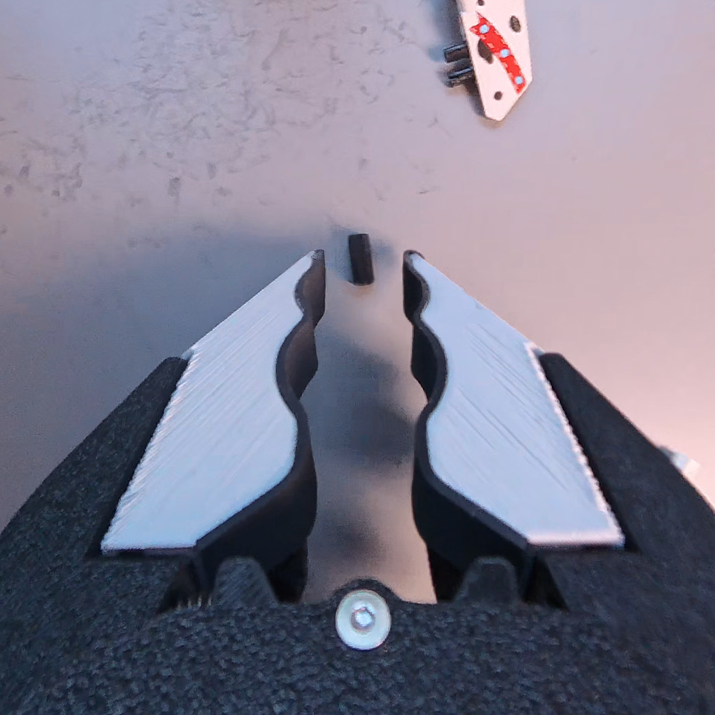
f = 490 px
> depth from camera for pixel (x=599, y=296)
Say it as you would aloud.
Sixteen centimetres
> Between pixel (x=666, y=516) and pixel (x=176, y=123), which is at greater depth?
Pixel (x=176, y=123)
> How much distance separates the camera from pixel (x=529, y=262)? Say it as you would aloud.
Sixteen centimetres
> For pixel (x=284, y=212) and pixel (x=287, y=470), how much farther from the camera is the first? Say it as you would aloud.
Nine centimetres
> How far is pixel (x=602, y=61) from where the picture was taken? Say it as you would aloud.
Sixteen centimetres
